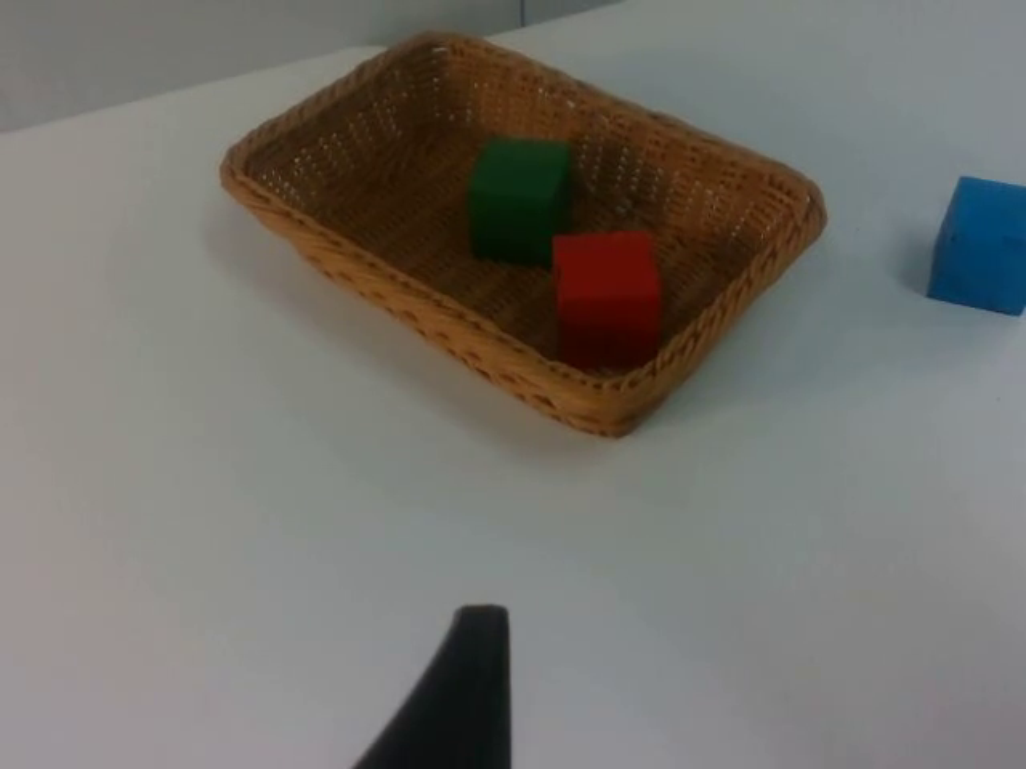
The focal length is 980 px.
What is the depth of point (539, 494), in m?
0.47
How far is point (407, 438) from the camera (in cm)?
49.8
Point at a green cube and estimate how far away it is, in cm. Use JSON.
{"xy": [518, 201], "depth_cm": 52.4}
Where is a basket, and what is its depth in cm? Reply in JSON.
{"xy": [358, 175], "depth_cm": 60.8}
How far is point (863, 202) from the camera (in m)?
0.60
